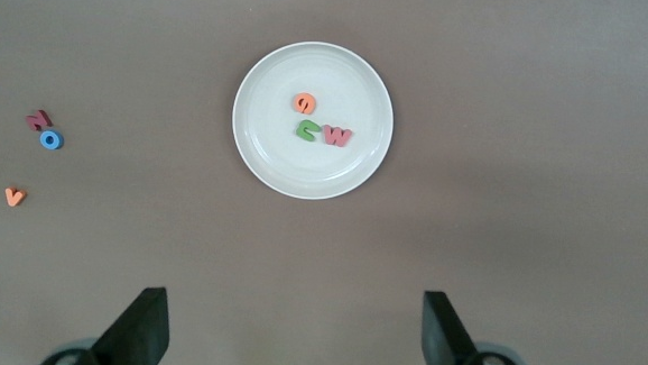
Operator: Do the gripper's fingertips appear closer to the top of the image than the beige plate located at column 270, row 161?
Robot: No.
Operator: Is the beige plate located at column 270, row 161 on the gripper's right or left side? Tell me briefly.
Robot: Left.
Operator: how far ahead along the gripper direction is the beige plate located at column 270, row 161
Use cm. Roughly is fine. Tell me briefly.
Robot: About 41 centimeters, forward only.
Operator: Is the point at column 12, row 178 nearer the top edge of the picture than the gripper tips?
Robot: Yes.
